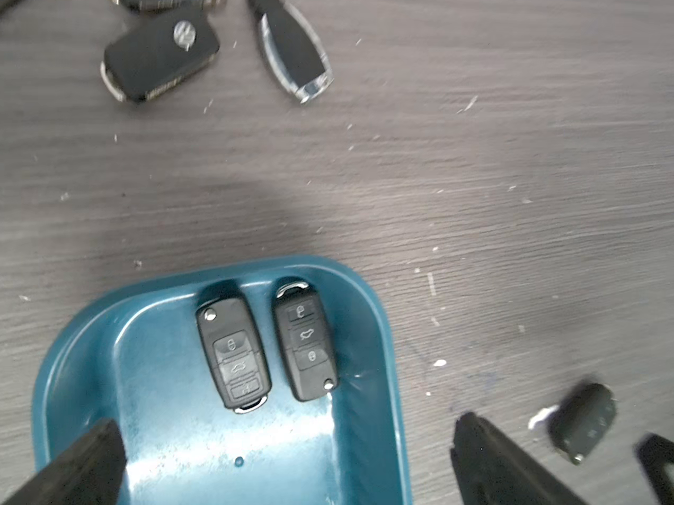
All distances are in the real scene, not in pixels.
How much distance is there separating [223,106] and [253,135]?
0.03m

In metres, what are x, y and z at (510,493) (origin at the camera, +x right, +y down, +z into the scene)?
(0.036, 0.048, 0.084)

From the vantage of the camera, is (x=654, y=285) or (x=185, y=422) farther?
(x=654, y=285)

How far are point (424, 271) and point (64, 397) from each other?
23.9 centimetres

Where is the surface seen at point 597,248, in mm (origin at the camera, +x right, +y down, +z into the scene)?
(232, -4, 365)

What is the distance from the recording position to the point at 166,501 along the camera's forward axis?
0.20 m

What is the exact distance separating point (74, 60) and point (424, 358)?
0.30m

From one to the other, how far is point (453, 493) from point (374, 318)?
0.19 m

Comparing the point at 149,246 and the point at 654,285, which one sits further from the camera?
the point at 654,285

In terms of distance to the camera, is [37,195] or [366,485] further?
[366,485]

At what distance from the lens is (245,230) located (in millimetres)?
227

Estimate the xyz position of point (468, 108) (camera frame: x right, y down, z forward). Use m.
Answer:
(0.103, -0.109, 0.303)

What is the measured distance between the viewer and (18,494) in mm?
61

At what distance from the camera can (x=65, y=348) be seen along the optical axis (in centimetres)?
13.4

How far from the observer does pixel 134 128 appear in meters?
0.20

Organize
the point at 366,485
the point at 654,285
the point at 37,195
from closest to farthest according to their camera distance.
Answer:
the point at 37,195, the point at 366,485, the point at 654,285

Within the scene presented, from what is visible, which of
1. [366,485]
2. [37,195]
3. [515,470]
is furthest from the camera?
[366,485]

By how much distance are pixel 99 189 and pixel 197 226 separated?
60 mm

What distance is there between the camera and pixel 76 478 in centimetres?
7.1

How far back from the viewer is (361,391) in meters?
0.22

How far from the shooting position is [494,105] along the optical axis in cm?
31.4

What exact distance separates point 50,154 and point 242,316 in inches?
5.55

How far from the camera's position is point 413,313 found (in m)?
0.28
